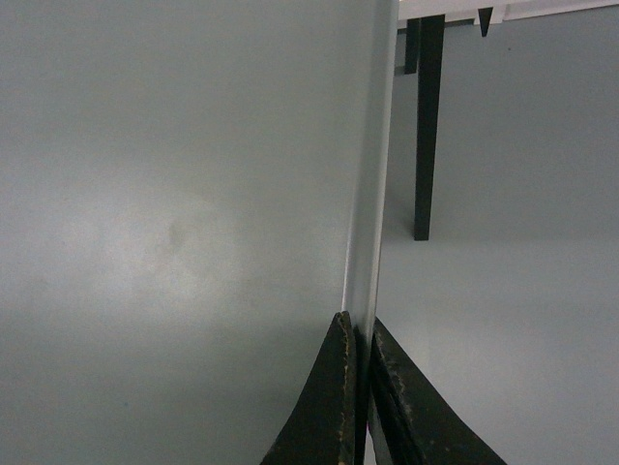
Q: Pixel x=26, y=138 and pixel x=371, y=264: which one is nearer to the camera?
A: pixel x=371, y=264
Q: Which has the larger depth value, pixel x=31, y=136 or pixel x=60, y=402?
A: pixel x=31, y=136
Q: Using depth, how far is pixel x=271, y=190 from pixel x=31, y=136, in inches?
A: 4
